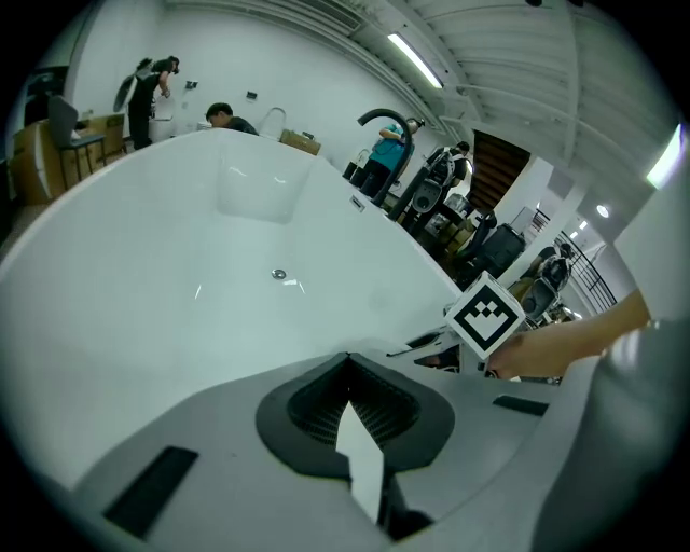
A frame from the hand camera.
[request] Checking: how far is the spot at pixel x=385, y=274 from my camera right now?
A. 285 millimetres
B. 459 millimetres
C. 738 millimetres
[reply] B.
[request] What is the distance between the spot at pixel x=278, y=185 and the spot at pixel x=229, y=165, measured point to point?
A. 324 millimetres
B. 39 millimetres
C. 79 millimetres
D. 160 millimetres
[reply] A.
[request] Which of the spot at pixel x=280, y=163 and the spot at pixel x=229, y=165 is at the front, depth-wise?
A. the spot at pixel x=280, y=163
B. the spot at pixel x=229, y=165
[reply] B.
